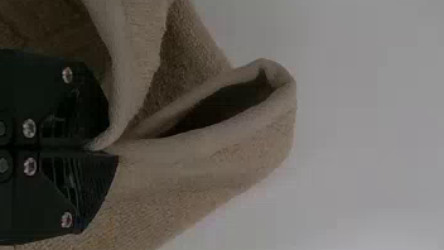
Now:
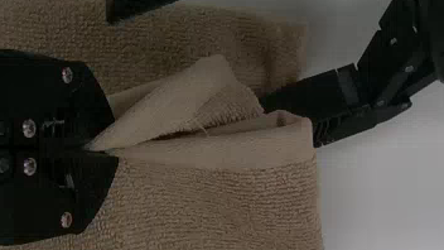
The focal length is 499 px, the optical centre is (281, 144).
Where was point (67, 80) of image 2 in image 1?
on the gripper
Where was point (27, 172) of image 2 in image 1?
on the gripper
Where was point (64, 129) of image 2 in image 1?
on the gripper
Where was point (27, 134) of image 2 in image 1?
on the gripper
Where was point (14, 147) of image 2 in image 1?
on the gripper
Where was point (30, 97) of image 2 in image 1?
on the gripper
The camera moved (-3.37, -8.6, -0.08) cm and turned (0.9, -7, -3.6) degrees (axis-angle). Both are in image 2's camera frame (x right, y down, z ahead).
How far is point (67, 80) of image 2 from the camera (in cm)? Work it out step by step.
In image 1: it moves with the camera, so can't triangulate
Estimated depth ≈ 15.4 cm
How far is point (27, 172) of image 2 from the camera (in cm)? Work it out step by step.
In image 1: it moves with the camera, so can't triangulate
Estimated depth ≈ 14.0 cm
